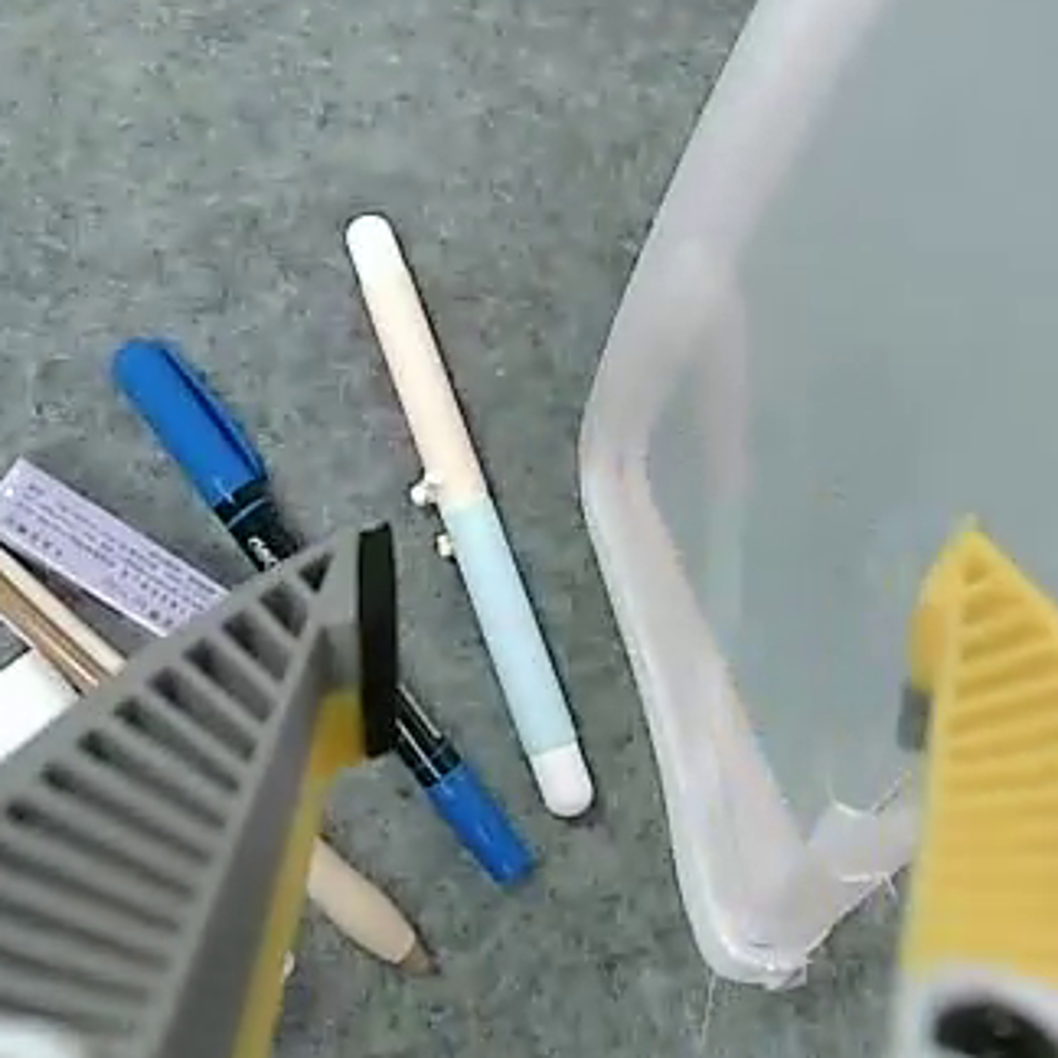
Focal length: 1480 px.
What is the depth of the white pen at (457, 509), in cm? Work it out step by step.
Physical size ≈ 14.2 cm
Endpoints: (352, 220), (569, 815)
Size in pixels = sqrt((569 - 352)^2 + (815 - 220)^2) = 633 px
Distance = focal length * physical size / size in pixels = 1480 * 14.2 / 633 = 33.2 cm
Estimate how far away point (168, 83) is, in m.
0.355
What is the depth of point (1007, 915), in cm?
8.6
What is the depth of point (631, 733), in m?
0.331
